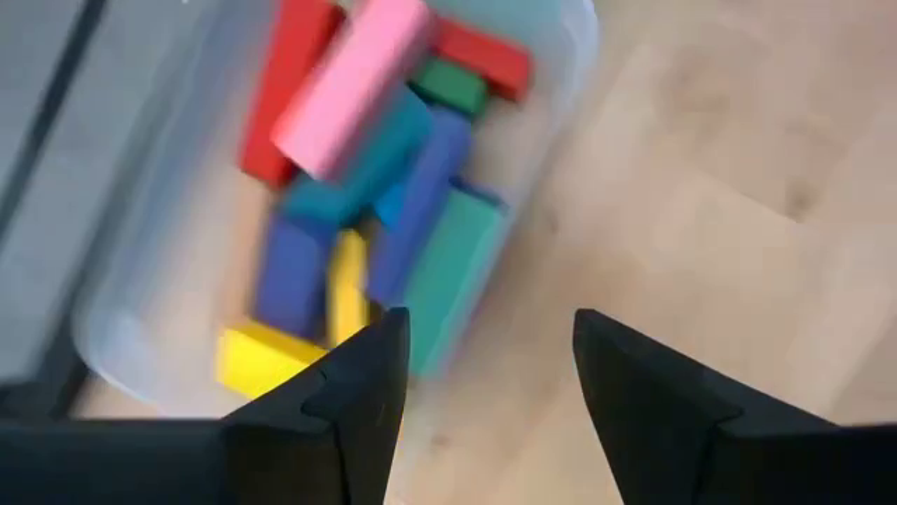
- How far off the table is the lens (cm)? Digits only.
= 20.0
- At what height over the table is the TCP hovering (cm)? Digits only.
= 9.1
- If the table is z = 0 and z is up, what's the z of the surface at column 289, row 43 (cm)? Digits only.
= 3.7
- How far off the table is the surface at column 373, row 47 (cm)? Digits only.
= 4.4
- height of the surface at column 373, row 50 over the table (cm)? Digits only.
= 4.4
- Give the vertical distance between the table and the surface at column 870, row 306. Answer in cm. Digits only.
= 0.0
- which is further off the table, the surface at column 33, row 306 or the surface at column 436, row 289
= surface at column 436, row 289
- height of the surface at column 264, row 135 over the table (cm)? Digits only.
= 3.4
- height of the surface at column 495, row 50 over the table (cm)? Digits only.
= 2.5
